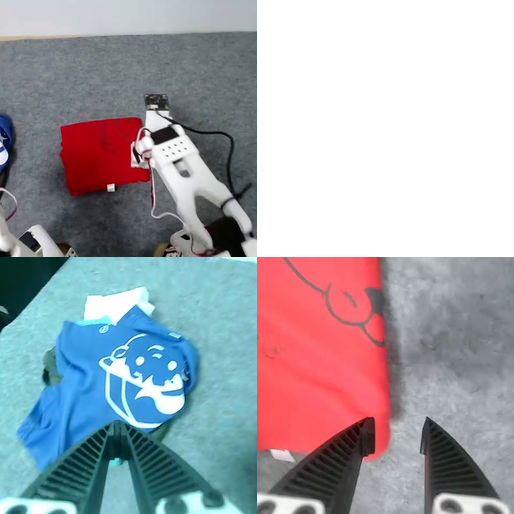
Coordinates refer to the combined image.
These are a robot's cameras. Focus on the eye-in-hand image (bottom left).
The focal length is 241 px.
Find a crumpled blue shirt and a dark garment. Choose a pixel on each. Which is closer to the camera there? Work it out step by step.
Crumpled blue shirt: at (98, 375), depth ≈ 30.7 cm
Dark garment: at (50, 369), depth ≈ 35.8 cm
Comparison: 30.7 < 35.8
Closer: crumpled blue shirt
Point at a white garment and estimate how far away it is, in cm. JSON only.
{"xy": [114, 303], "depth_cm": 40.8}
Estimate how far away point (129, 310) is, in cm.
37.3
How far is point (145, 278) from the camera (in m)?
0.483
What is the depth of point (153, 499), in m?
0.080
